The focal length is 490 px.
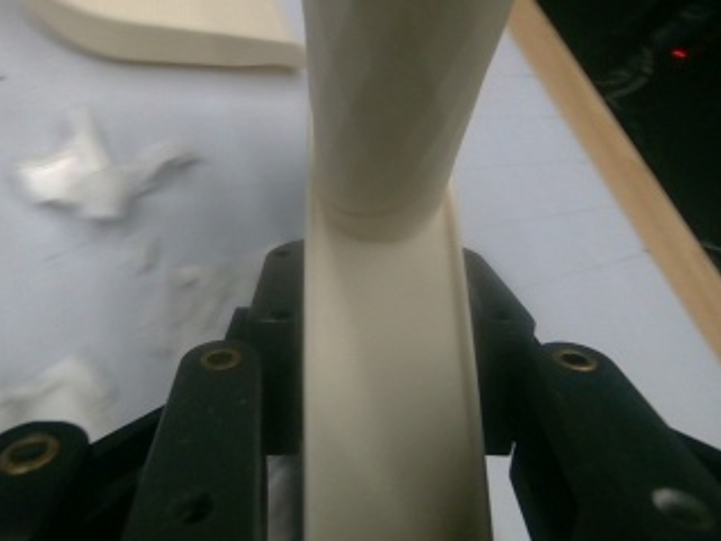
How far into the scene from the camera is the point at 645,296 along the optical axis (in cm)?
24.6

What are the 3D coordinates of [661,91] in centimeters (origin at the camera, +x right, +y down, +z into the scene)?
(95.1, -56.9, 160.7)

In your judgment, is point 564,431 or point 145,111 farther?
point 145,111

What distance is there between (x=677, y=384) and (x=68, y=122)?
26.4cm

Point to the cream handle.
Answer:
(395,136)

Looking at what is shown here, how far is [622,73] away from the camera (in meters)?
1.576

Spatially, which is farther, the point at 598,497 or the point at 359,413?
the point at 359,413

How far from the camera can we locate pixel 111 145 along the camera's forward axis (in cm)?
15.0

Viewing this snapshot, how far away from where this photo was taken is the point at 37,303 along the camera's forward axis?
121mm

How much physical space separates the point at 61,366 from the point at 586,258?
8.69 inches

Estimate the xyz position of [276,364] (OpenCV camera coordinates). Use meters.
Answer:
(-0.014, 0.016, 0.081)

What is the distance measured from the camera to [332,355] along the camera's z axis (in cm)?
8.0

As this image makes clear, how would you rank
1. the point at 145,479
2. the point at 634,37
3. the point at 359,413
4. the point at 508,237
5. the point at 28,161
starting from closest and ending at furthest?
the point at 145,479 < the point at 359,413 < the point at 28,161 < the point at 508,237 < the point at 634,37

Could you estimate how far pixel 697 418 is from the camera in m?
0.222

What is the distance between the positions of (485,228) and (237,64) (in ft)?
0.399

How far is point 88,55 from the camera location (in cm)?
16.2

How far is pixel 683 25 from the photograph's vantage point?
148.1 cm

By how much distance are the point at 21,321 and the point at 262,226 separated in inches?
2.95
